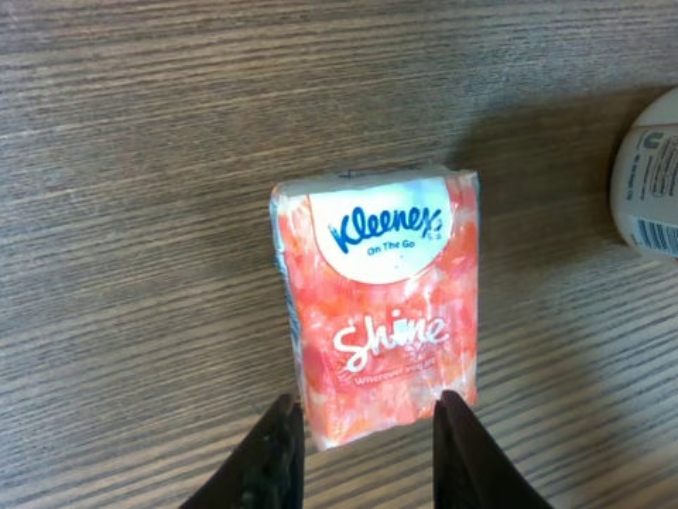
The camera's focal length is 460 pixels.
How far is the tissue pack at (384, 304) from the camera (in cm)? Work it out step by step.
Physical size: about 5.1 cm
Edge pixels: (291, 318), (477, 291)
Apparent size = sqrt((477 - 291)^2 + (318 - 291)^2) = 188 px
Depth = focal length * physical size / apparent size = 460 * 5.1 / 188 = 12.5 cm
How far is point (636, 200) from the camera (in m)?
0.16
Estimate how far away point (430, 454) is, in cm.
17.9
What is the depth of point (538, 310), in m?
0.18
